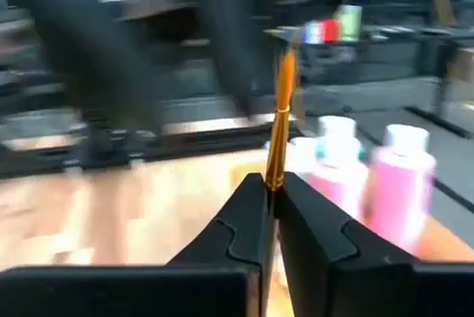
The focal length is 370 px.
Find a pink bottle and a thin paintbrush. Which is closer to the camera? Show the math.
Pink bottle: at (404, 166), depth: about 34.5 cm
Thin paintbrush: at (274, 184), depth: about 9.5 cm
Depths: 9.5 < 34.5
Answer: thin paintbrush
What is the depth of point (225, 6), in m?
0.105
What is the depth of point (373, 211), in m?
0.382
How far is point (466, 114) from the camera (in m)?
3.263
